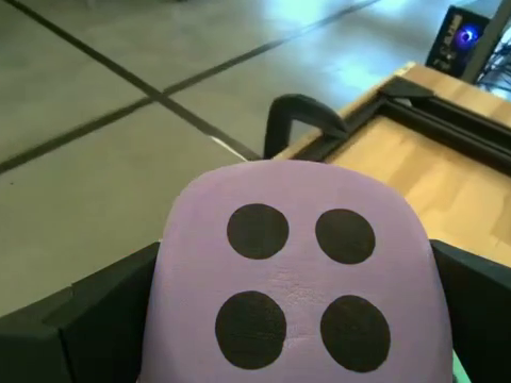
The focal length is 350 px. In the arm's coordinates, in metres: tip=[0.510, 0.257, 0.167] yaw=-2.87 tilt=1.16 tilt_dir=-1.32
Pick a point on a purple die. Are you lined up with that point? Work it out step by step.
Purple die: pixel (297, 298)
Where the gripper would land if lowered straight down: (299, 254)
Error right in the picture ≈ -0.004 m
Error up in the picture ≈ -0.023 m
Picture right, in the arm's axes = (cos(yaw), sin(yaw)) = (cos(-2.87), sin(-2.87)) = (-0.963, -0.268)
Picture up, in the arm's axes = (-sin(yaw), cos(yaw)) = (0.268, -0.963)
Move = error right × picture right + error up × picture up = -0.004 × (-0.963, -0.268) + (-0.023) × (0.268, -0.963) = (-0.002, 0.023) m
New position = tip + move = (0.510, 0.257) + (-0.002, 0.023) = (0.508, 0.280) m
Length of the move = √((-0.002)² + 0.023²) = 0.023 m
Lined up (within 0.02 m)? 0.023 ≥ 0.02, so no
